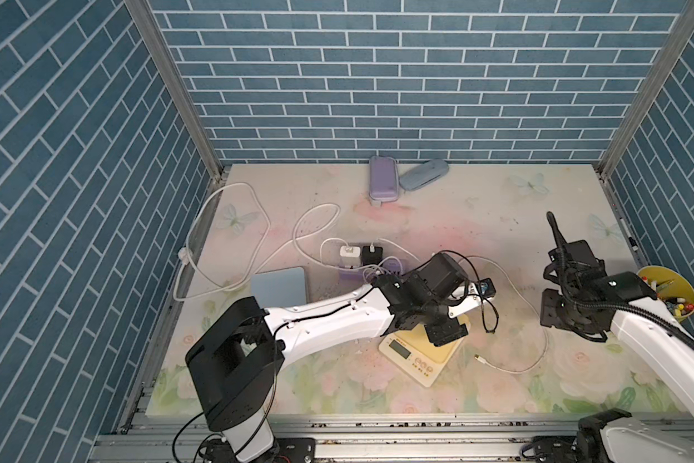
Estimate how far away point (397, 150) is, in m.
1.225
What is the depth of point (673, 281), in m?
0.841
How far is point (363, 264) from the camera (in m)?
0.967
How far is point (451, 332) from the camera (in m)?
0.727
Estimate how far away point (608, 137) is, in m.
1.194
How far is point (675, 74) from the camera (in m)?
0.983
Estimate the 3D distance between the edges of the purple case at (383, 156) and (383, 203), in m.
0.167
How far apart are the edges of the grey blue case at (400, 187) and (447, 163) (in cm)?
16.4
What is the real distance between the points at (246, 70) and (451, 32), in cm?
51.0
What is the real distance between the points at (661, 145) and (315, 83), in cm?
88.6
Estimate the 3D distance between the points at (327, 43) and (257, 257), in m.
0.550
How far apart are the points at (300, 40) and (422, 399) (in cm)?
83.9
